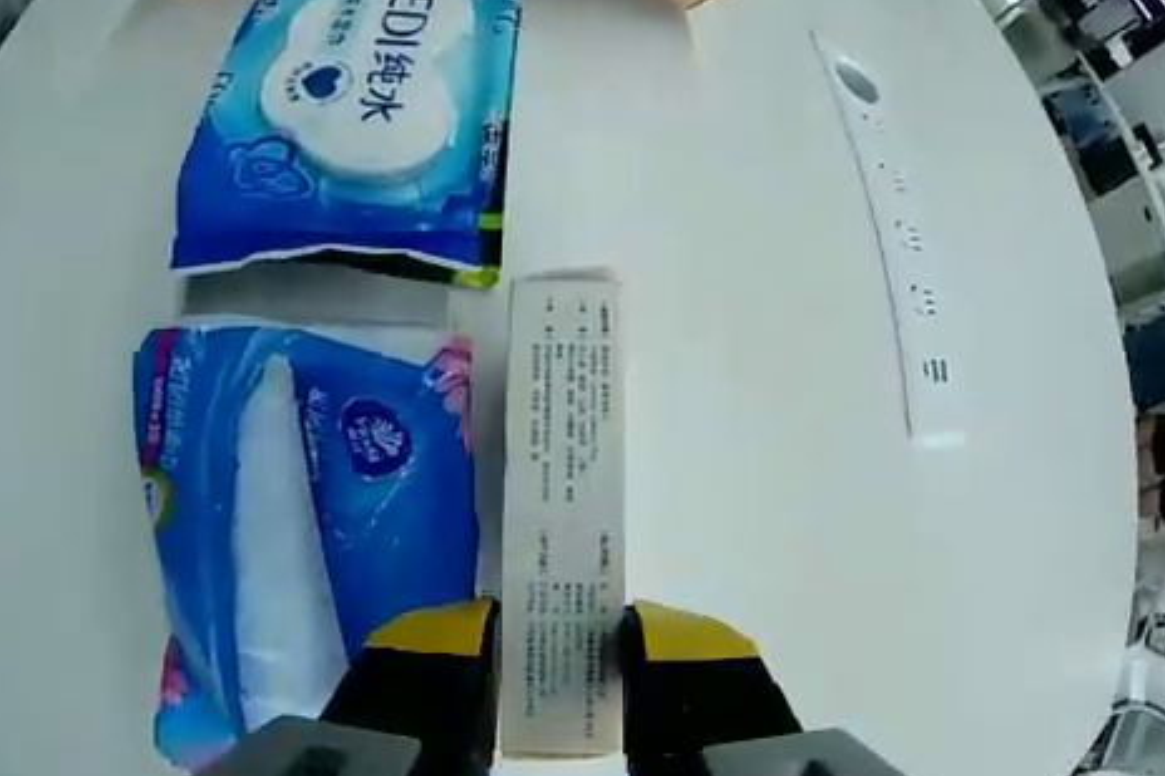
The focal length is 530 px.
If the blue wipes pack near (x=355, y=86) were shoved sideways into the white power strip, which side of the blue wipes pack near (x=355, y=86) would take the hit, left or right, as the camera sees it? Right.
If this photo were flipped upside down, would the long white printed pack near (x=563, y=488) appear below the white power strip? No.
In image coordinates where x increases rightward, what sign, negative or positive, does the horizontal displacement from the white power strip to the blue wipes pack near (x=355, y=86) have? Negative.
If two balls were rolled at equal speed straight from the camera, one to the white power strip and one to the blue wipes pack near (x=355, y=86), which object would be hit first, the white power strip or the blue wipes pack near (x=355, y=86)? The blue wipes pack.
